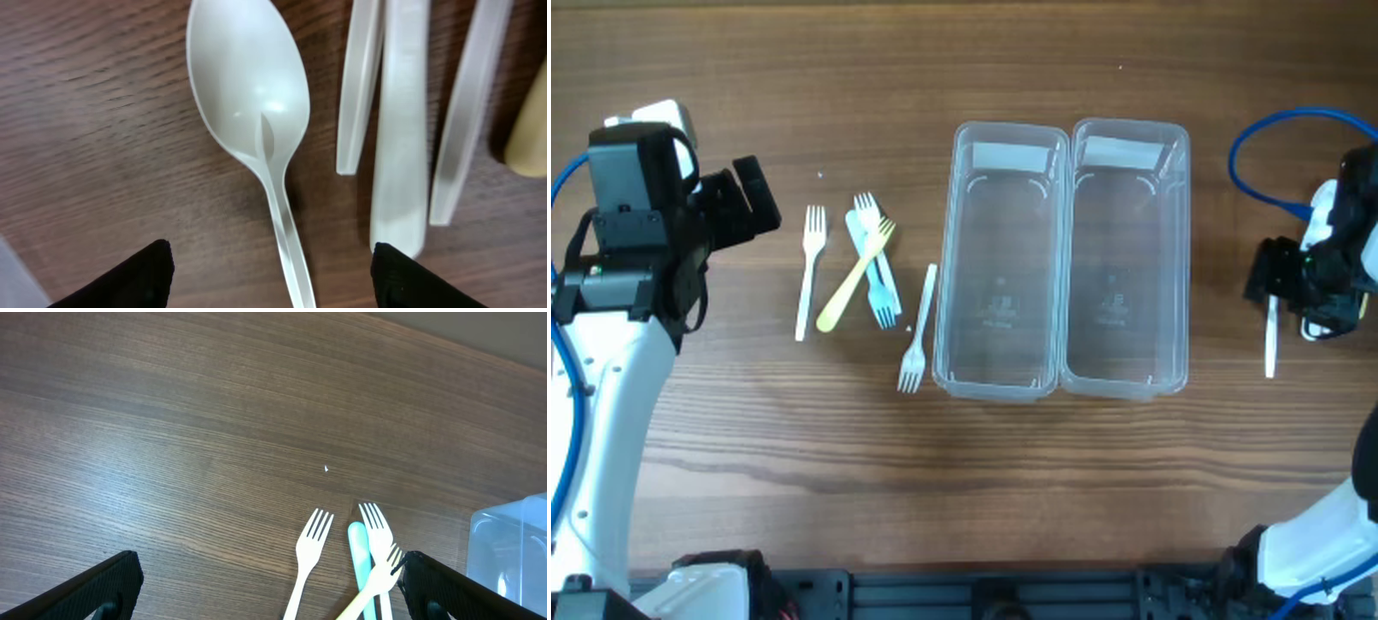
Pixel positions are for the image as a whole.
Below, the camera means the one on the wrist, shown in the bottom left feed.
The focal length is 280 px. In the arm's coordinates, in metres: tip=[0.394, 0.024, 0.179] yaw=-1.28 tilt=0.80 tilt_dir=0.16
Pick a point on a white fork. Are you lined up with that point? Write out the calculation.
White fork: pixel (310, 552)
Spot straight below the gripper: (245, 564)
Offset right in the picture ≈ 0.065 m
Offset up in the picture ≈ 0.012 m
Picture right, in the arm's axes = (cos(yaw), sin(yaw)) = (cos(-1.28), sin(-1.28)) = (0.287, -0.958)
Picture up, in the arm's axes = (-sin(yaw), cos(yaw)) = (0.958, 0.287)
Move = offset right × picture right + offset up × picture up = 0.065 × (0.287, -0.958) + 0.012 × (0.958, 0.287) = (0.030, -0.059) m
New position = tip + move = (0.394, 0.024) + (0.030, -0.059) = (0.424, -0.035) m
Distance to move = √(0.030² + (-0.059)²) = 0.066 m
Lined up (within 0.02 m)? 0.066 ≥ 0.02, so no
